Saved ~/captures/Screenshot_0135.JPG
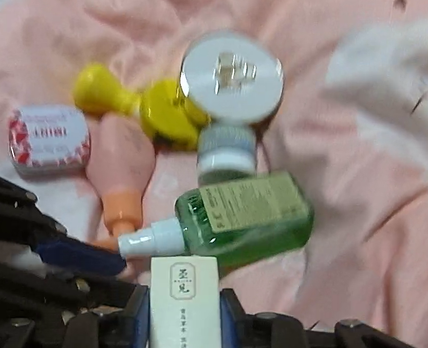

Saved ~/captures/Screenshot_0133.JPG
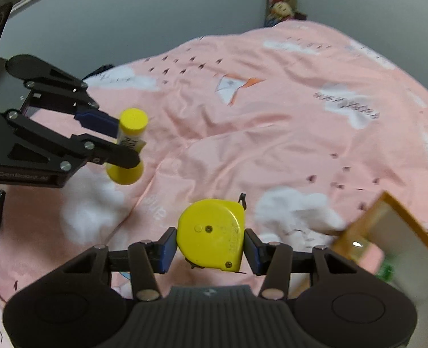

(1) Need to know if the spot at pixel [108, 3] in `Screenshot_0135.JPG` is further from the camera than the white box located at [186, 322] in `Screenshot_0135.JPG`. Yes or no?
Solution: Yes
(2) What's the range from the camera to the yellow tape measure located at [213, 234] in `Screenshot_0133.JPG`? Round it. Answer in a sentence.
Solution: The depth is 13 centimeters.
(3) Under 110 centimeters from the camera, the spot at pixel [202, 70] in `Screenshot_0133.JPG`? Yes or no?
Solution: Yes
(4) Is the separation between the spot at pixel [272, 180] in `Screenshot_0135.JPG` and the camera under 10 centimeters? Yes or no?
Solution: No
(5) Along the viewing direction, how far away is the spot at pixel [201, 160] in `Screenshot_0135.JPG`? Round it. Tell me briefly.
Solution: Maybe 25 centimeters.
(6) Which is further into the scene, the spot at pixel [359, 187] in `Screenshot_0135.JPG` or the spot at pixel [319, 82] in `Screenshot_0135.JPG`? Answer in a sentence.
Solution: That's the spot at pixel [319, 82] in `Screenshot_0135.JPG`.
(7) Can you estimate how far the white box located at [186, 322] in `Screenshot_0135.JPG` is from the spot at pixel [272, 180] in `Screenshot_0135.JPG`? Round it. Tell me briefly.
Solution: Estimated: 13 centimeters.
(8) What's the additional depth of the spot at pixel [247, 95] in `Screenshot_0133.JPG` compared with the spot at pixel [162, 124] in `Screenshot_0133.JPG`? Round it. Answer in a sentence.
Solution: The gap is 8 centimeters.
